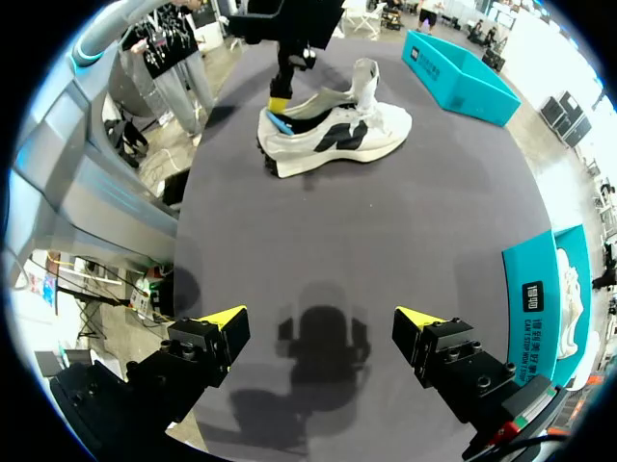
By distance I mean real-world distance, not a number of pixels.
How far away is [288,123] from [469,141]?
443 millimetres

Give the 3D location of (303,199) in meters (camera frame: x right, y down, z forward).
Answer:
(-0.031, -0.062, 0.334)

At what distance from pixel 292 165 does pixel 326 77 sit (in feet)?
1.19

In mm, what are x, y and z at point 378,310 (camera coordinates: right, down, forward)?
(84, 109, 279)

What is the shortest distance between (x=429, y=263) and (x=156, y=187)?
1.93 m

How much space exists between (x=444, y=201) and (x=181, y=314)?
20.65 inches

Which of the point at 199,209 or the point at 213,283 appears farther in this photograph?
the point at 199,209

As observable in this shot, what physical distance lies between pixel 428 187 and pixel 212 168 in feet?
1.42

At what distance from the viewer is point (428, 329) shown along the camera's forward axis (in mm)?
75

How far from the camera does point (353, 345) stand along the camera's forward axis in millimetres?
265

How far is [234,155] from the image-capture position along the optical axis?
37.0 centimetres

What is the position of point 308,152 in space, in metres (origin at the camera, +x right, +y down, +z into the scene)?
(-0.021, -0.137, 0.309)

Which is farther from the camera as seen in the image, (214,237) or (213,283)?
(214,237)

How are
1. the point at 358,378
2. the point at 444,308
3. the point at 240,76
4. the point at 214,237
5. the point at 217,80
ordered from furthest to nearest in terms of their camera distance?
the point at 217,80 > the point at 240,76 > the point at 214,237 > the point at 444,308 > the point at 358,378

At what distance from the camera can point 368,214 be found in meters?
0.32

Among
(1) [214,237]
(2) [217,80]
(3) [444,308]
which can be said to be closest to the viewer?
(3) [444,308]

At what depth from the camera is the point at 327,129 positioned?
272 mm

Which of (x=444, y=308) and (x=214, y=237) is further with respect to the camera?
(x=214, y=237)

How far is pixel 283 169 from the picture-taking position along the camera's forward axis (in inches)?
13.19

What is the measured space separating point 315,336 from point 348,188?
245 mm

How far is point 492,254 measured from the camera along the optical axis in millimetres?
295

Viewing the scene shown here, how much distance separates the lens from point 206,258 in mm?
308

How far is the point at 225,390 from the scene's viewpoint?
0.785ft
